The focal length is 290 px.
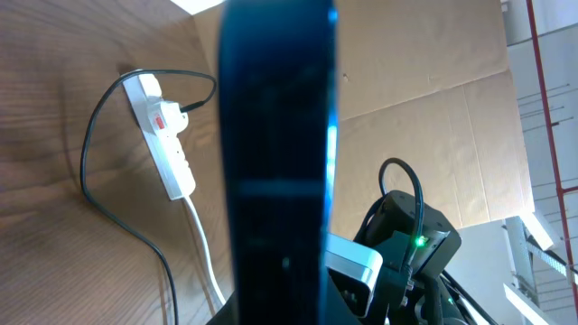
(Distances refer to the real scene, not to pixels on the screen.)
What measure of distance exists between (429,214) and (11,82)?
0.40 m

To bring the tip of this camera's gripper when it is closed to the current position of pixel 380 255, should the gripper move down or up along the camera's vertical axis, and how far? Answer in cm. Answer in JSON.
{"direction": "down", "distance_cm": 2.0}

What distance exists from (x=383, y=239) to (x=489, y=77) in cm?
76.7

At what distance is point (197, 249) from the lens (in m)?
0.51

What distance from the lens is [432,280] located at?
0.26m

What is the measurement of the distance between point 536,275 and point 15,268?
4578 mm

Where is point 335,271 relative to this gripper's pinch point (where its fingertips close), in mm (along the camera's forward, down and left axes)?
(66, 26, -25)

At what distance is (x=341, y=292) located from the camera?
0.17 metres

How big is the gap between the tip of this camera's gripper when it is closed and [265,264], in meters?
0.05

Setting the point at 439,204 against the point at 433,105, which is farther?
the point at 439,204

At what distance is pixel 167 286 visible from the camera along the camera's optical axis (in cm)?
40.6

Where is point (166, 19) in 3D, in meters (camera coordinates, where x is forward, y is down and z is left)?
(0.662, -0.326, 0.283)

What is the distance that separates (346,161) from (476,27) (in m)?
0.49

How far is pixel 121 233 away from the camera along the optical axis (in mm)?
350

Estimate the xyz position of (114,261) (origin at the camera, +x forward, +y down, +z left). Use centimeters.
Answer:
(32.8, 11.1, 20.0)

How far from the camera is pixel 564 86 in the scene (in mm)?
2852

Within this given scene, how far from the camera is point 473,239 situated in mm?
3569

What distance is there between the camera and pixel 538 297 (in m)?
3.42

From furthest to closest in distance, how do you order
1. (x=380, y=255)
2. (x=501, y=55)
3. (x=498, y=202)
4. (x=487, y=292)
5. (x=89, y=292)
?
(x=487, y=292)
(x=498, y=202)
(x=501, y=55)
(x=89, y=292)
(x=380, y=255)

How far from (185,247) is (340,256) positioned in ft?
1.25

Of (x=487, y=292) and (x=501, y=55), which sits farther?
(x=487, y=292)

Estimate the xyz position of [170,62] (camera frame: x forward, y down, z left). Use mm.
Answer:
(614, -210, 254)

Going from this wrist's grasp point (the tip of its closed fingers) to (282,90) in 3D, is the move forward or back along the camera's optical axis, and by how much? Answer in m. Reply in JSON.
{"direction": "back", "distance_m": 0.050}

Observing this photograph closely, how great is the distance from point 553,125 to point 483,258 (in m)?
1.73

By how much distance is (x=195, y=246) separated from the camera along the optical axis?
1.667 ft

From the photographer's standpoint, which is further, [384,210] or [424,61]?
[424,61]

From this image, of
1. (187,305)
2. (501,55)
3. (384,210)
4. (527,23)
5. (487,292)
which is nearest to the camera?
(384,210)
